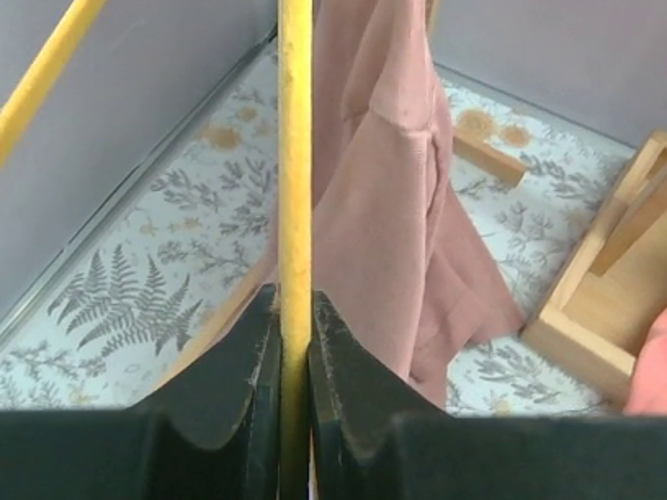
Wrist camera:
Between point (x=223, y=58) and point (x=56, y=258), which is at greater depth?
[A] point (x=223, y=58)
[B] point (x=56, y=258)
[A] point (x=223, y=58)
In this picture, how far from the camera is point (x=661, y=108)?
[A] 63 centimeters
[B] 118 centimeters
[A] 63 centimeters
What's the camera's distance to point (x=644, y=278)?
[A] 27 centimeters
[B] 58 centimeters
[B] 58 centimeters
Checking: how far is point (x=661, y=108) from point (x=58, y=348)?
[A] 41 centimeters
[B] 60 centimeters
[B] 60 centimeters
